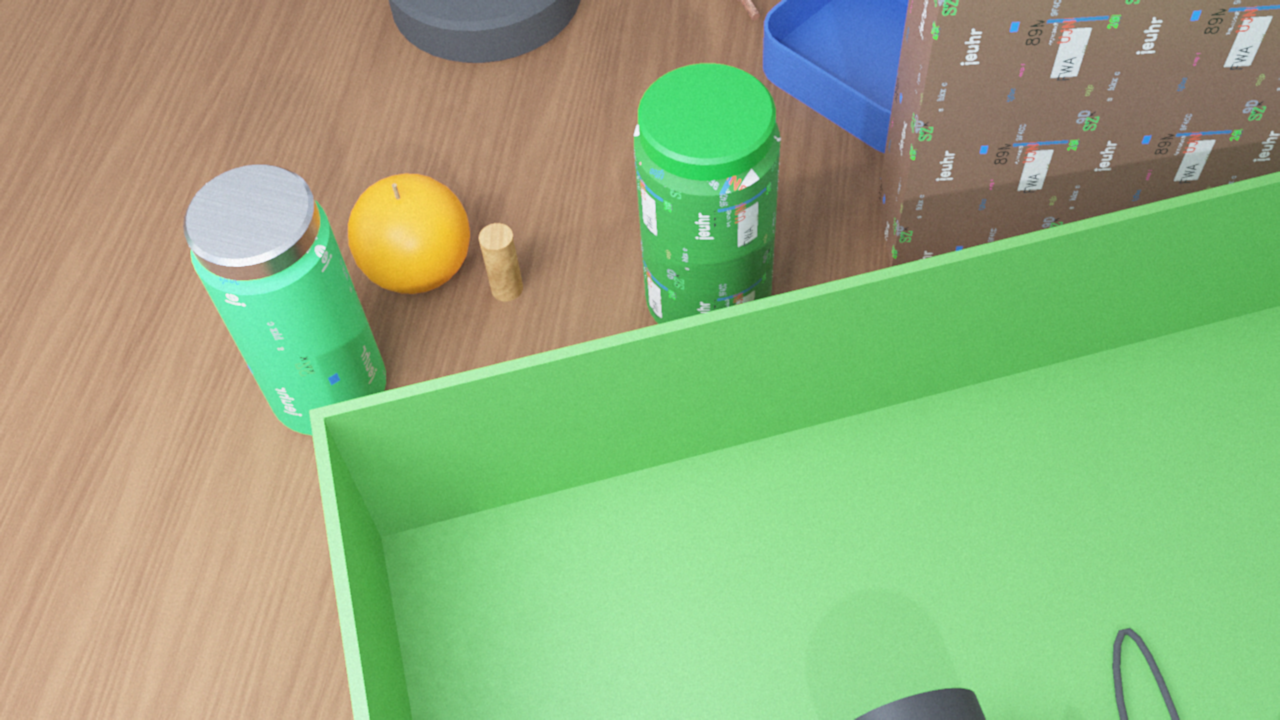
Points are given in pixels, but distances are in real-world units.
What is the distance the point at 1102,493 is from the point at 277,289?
409 millimetres

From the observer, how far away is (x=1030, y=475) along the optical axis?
662 mm

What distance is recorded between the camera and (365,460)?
59.9cm

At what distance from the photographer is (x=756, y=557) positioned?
64.4 centimetres

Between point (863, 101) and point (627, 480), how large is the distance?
0.270 m

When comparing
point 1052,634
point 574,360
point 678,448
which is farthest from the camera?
point 678,448

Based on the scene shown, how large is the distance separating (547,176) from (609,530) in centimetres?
24.0

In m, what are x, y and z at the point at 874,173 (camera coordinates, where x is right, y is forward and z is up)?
(0.139, 0.779, 0.110)

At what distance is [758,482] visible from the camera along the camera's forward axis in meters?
0.667

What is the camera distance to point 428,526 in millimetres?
662

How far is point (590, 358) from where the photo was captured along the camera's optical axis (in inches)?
22.79

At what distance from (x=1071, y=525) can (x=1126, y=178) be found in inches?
7.21

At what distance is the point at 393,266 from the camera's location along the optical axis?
2.312ft

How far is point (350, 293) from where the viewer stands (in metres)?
0.638

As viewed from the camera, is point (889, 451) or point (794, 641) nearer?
point (794, 641)

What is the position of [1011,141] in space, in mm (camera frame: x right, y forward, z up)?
(185, 655, 109)

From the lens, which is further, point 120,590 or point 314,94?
point 314,94
